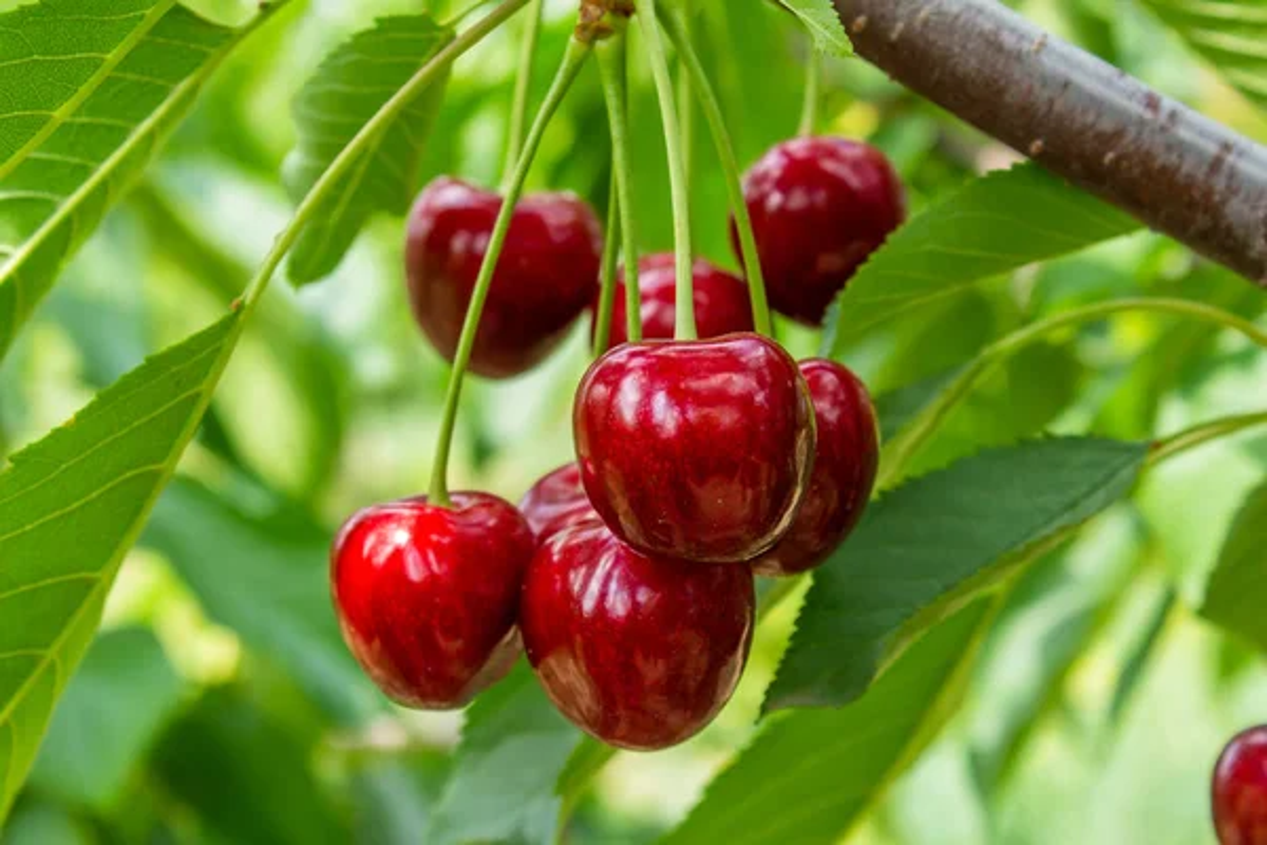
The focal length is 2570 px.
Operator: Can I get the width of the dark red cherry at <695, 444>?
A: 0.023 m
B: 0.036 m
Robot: A
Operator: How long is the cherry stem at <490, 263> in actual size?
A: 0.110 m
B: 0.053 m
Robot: B
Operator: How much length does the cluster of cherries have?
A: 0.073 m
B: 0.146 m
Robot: A
